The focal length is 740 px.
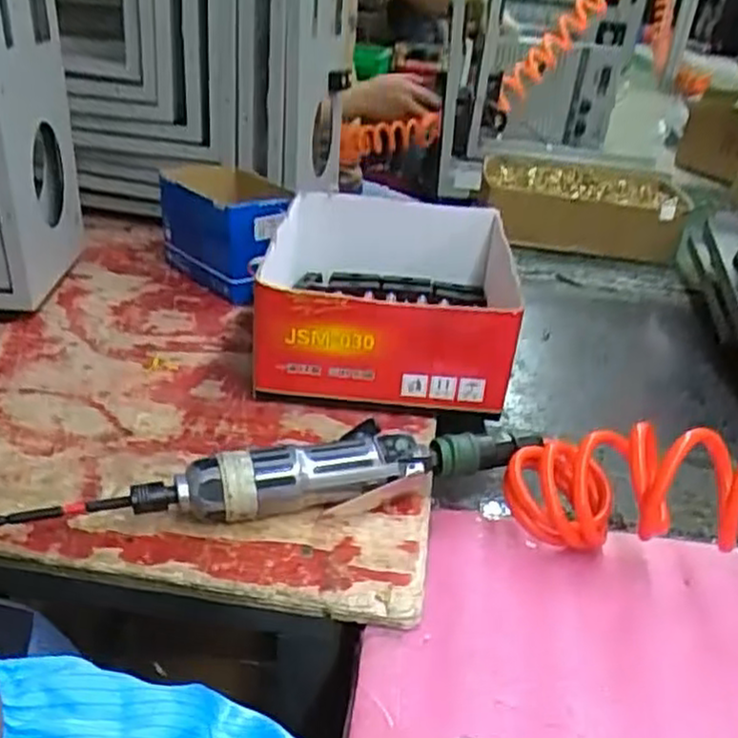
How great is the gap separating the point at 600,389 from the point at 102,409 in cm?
44.0

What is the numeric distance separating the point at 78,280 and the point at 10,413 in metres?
0.287

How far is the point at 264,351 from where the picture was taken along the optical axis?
581 mm

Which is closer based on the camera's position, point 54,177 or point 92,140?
point 54,177

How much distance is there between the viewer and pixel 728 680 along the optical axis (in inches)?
14.84

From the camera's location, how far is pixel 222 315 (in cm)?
76.7

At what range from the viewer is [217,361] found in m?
0.658

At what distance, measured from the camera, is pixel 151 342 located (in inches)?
27.31

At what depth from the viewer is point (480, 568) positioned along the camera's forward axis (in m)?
0.440

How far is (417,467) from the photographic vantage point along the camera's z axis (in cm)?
46.9

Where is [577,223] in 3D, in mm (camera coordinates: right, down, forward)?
(281, -180, 1089)

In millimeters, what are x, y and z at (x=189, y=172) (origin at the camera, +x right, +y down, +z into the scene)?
(-218, -220, 961)

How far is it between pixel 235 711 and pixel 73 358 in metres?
0.448

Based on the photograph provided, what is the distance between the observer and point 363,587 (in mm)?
405

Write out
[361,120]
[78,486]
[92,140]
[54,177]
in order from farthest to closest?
1. [361,120]
2. [92,140]
3. [54,177]
4. [78,486]

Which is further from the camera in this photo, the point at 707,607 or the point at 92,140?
the point at 92,140

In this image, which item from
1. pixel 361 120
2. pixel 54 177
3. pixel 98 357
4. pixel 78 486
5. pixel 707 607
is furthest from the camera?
pixel 361 120

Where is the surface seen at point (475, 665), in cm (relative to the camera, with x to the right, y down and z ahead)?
(5.6, 15.7, 36.8)

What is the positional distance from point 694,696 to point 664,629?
0.154ft

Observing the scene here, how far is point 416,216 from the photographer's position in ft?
2.584

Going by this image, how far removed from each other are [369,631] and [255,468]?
0.119 m

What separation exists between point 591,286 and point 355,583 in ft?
2.187
